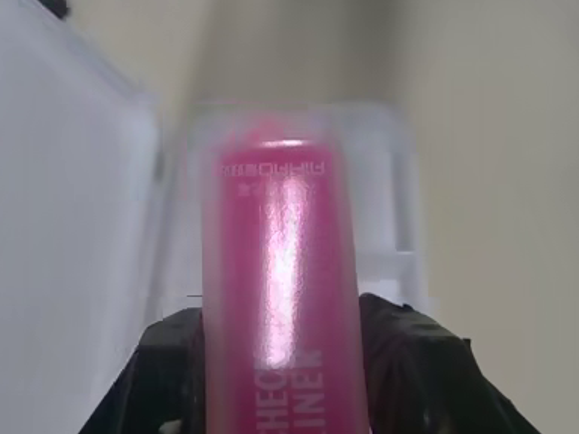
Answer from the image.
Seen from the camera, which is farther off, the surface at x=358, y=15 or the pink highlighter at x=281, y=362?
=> the surface at x=358, y=15
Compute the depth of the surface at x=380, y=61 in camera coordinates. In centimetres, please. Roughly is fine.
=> around 25 cm
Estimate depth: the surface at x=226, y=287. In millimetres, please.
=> around 95 mm
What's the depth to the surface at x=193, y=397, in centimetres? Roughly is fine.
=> around 7 cm
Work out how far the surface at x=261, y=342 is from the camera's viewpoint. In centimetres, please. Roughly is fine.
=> around 9 cm
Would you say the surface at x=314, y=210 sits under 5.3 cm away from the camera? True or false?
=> false
